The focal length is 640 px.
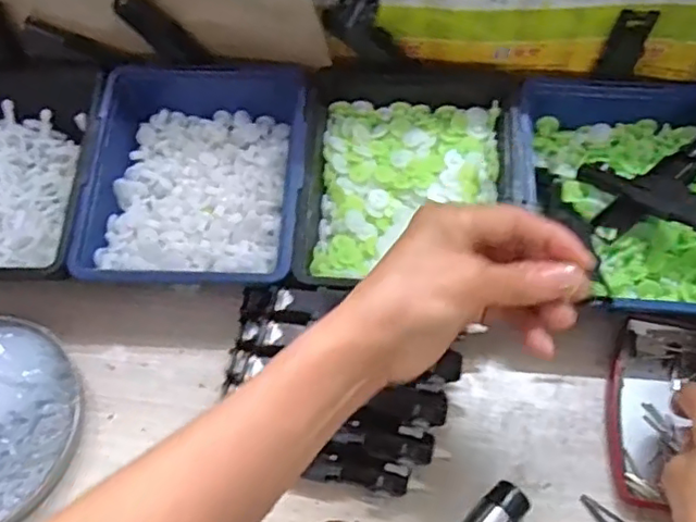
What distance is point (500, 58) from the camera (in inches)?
17.86

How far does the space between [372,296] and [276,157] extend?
0.720 feet

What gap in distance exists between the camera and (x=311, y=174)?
0.441 meters

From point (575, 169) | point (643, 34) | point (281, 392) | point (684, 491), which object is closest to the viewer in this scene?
point (281, 392)

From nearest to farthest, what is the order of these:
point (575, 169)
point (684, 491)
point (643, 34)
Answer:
1. point (684, 491)
2. point (643, 34)
3. point (575, 169)

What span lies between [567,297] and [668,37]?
8.94 inches

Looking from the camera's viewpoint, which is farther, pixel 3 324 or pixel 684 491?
pixel 3 324

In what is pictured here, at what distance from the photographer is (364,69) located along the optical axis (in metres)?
0.475

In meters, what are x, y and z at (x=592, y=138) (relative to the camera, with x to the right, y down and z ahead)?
(0.175, -0.088, 0.464)

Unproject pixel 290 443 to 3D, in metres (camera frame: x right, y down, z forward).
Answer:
(-0.025, 0.079, 0.280)

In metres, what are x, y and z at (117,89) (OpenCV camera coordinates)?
(-0.167, -0.124, 0.465)

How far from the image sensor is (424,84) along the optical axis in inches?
18.88

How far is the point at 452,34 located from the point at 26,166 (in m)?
0.332

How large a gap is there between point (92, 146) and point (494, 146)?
28.0 cm

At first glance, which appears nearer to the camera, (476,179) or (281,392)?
(281,392)

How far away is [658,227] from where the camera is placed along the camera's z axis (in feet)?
1.449

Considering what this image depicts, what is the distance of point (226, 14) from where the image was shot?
454 millimetres

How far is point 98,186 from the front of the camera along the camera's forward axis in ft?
1.441

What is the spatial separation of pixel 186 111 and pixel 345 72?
0.406ft

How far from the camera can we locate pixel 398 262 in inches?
11.37

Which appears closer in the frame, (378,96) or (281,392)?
(281,392)

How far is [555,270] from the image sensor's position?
29.5 centimetres

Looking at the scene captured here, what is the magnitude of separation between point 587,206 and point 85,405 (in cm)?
36.3
